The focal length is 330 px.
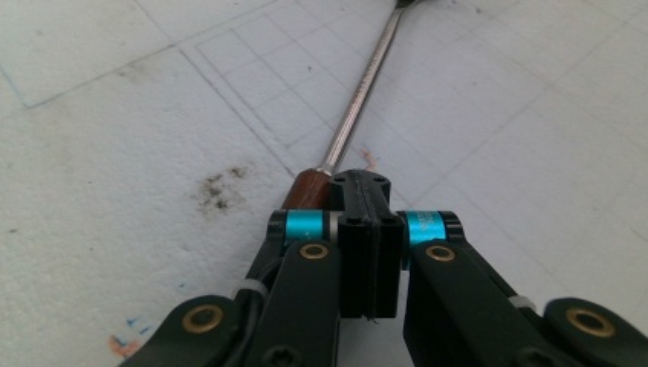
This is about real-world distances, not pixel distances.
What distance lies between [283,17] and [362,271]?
0.14 m

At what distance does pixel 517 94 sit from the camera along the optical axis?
0.15 meters

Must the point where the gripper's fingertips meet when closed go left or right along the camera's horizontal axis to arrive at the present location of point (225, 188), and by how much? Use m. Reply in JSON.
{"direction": "left", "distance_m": 0.045}

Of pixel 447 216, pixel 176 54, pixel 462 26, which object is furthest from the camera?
pixel 462 26

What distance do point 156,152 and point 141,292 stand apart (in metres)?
0.05

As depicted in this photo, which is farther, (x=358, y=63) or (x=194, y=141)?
(x=358, y=63)

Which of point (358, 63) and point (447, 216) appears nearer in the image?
point (447, 216)

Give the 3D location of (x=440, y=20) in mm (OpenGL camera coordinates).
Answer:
(62, 86, -174)

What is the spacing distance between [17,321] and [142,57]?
0.11 metres

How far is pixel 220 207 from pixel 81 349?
5.5cm

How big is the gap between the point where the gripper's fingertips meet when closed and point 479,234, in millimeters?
47

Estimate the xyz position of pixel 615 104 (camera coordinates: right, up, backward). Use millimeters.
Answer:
(135, 37, -152)

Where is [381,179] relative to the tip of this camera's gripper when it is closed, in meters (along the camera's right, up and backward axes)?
(0.007, 0.009, 0.019)

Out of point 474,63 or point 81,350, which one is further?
point 474,63

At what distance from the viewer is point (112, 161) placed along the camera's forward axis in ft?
0.40

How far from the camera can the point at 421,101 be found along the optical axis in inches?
5.72

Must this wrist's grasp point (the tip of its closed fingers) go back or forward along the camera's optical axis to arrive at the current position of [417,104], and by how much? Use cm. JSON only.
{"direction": "forward", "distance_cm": 3.1}

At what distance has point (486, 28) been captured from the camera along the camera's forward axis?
173 mm

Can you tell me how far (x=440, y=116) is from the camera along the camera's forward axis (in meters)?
0.14

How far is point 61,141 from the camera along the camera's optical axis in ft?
0.41

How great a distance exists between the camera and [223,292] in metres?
0.10

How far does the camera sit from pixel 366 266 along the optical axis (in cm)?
7.6

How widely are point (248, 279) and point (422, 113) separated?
107 mm

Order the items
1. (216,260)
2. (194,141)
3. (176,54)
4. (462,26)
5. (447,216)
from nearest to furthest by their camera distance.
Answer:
(447,216), (216,260), (194,141), (176,54), (462,26)

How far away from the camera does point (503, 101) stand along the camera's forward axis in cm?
14.8

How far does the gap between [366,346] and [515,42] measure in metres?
0.17

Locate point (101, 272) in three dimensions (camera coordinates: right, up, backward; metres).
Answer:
(-0.069, -0.028, -0.103)
